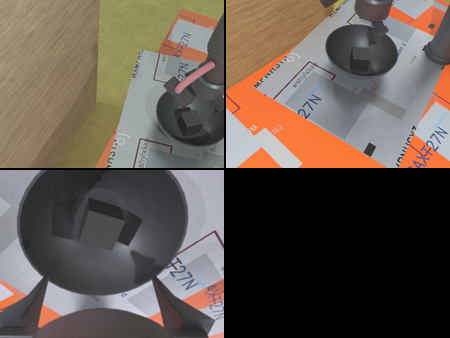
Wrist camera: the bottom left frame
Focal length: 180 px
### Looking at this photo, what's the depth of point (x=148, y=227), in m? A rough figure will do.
Approximately 0.26 metres.

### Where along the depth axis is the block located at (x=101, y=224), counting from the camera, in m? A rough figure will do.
Approximately 0.22 metres.

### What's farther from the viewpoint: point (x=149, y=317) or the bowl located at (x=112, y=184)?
Point (x=149, y=317).

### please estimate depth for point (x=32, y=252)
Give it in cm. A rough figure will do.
Approximately 22 centimetres.

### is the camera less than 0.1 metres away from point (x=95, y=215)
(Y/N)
N.

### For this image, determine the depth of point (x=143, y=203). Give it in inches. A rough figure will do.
Approximately 10 inches.

